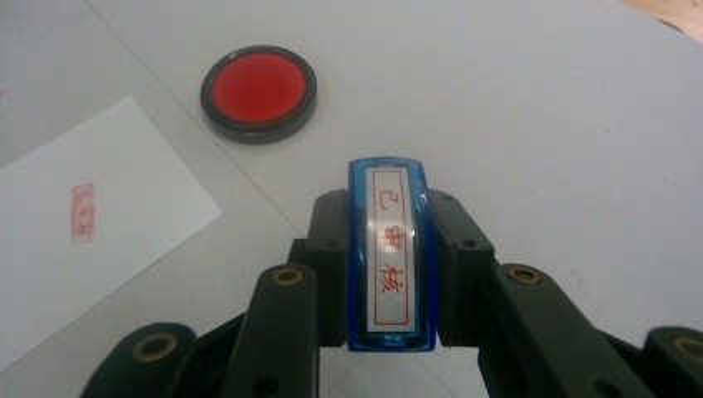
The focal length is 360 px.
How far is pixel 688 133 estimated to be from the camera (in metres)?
0.21

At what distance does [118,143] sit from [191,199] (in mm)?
62

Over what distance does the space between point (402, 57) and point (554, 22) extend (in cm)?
11.9

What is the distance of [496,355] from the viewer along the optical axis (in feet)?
0.23

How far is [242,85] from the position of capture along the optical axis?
214 millimetres

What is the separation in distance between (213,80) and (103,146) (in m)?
0.07

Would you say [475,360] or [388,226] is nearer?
[388,226]

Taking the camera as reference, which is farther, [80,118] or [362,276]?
[80,118]

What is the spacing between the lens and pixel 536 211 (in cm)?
19.2

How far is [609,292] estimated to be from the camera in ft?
0.56

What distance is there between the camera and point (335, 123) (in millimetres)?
217

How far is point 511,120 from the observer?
0.22 m

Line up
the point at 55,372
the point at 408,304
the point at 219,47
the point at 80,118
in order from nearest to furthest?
the point at 408,304
the point at 55,372
the point at 80,118
the point at 219,47

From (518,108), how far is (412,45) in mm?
83

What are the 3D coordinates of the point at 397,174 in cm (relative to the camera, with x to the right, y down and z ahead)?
(1.3, -0.7, 9.7)

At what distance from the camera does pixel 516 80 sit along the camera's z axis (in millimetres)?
233

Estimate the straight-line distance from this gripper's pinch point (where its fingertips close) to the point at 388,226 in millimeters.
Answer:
23

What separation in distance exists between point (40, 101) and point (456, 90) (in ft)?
0.86

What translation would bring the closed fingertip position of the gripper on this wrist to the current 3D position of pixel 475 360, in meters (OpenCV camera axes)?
(0.046, 0.063, 0.046)

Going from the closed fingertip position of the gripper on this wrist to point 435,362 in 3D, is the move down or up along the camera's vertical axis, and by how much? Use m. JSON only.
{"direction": "down", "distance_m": 0.064}

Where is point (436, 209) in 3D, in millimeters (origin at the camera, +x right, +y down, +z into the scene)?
(22, 3, 93)

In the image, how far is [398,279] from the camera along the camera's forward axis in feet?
0.28

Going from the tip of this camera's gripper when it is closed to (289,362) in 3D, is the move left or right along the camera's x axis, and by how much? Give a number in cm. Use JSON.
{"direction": "left", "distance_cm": 1.8}

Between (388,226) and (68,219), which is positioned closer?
(388,226)

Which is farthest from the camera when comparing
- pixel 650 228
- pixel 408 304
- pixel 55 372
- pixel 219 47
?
pixel 219 47

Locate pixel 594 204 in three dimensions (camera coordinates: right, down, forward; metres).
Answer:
(0.132, 0.003, 0.193)

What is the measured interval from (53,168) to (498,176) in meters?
0.25
